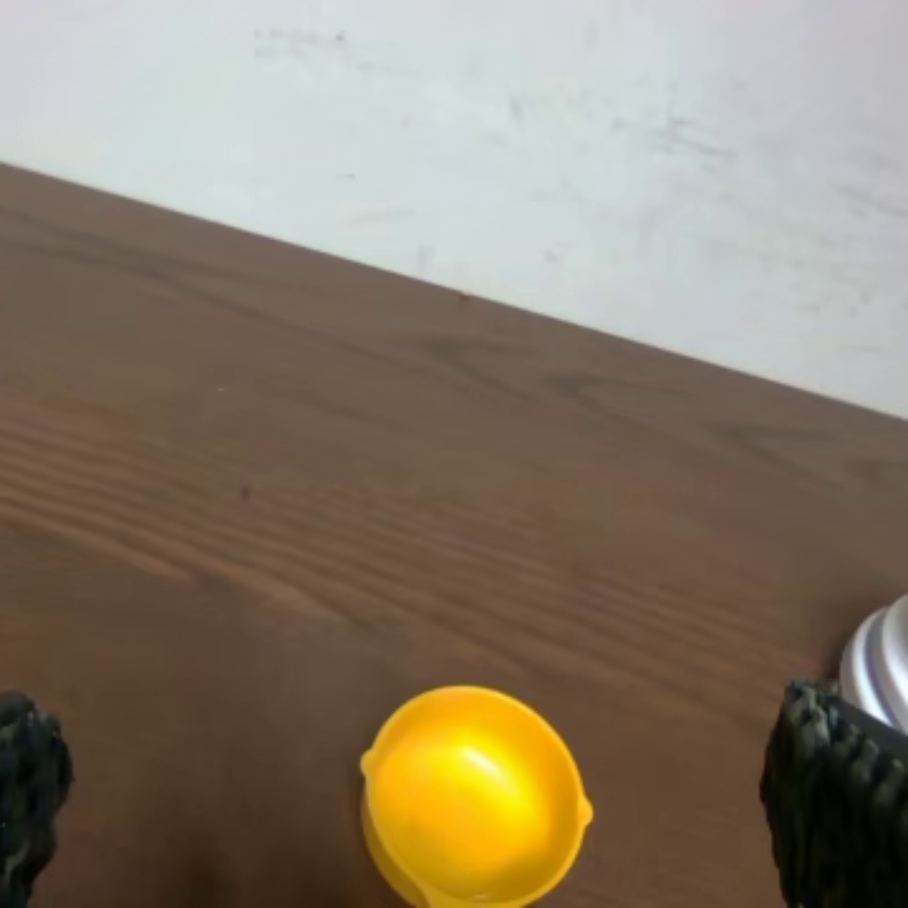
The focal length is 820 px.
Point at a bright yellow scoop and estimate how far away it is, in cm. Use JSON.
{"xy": [475, 810], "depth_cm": 25.3}
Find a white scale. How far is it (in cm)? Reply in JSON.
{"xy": [889, 657], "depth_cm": 31.9}
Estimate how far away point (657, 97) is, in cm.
52.4
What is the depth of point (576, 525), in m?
0.400
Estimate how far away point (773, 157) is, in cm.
53.3
